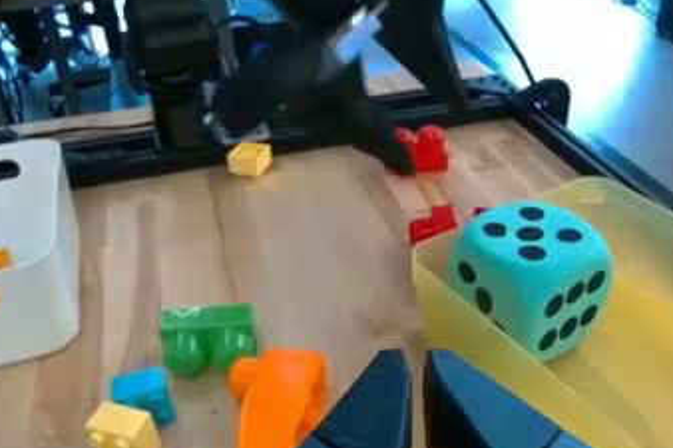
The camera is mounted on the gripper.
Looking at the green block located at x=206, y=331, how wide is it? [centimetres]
Around 3.9 centimetres, I'd say.
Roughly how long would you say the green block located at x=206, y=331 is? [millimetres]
It's about 61 millimetres long.
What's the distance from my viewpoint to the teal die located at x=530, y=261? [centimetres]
Around 38.8 centimetres.
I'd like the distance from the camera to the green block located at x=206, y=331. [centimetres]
It's 42.9 centimetres away.
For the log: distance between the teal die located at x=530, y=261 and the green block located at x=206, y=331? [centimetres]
Best guess: 21.3 centimetres.
